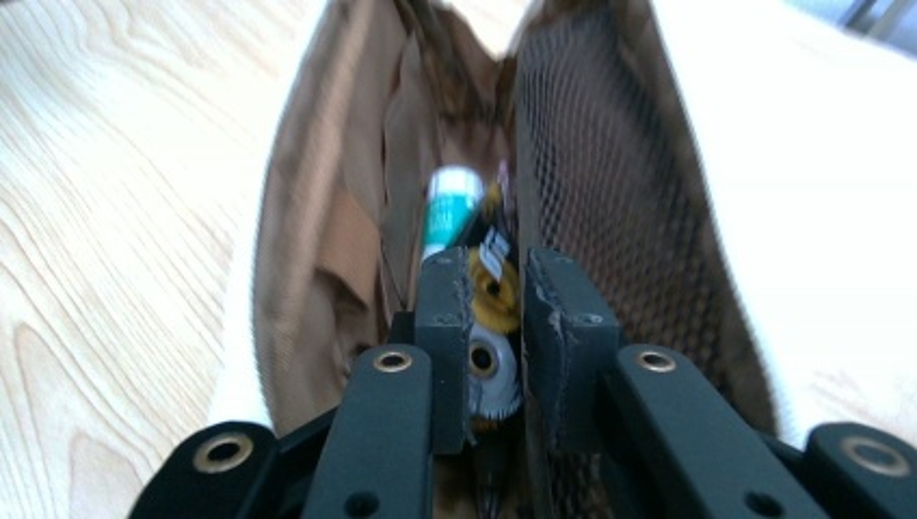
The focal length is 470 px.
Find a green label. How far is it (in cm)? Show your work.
Position in the image: (450, 208)
Opposite edges: (427, 220), (463, 220)
Size in pixels = 463 - 427 = 36 px
Actual size: about 1.5 cm
Depth = focal length * actual size / size in pixels = 470 * 1.5 / 36 = 19.6 cm
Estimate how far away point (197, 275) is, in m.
0.202
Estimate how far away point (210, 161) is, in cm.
23.9
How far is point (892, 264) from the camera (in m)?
0.212
